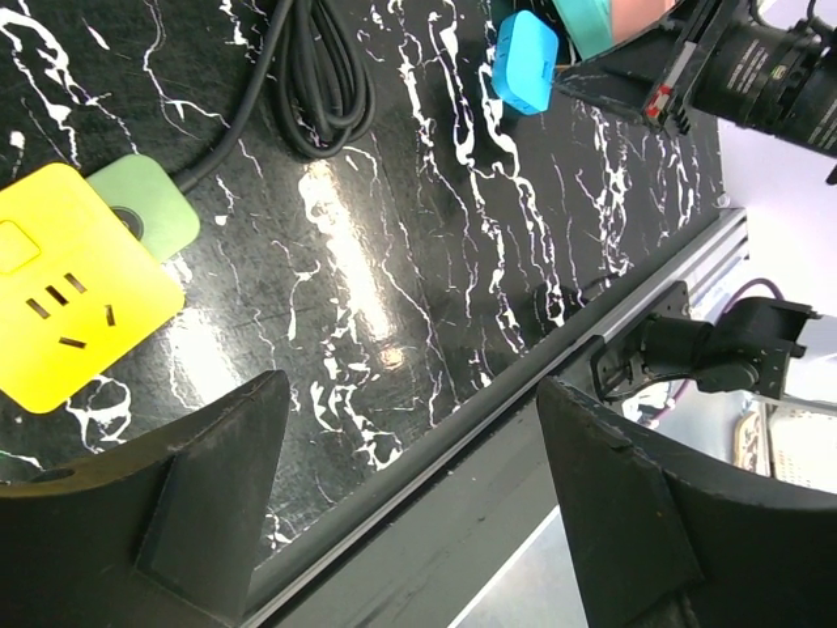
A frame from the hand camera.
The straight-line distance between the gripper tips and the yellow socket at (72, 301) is 11 cm.
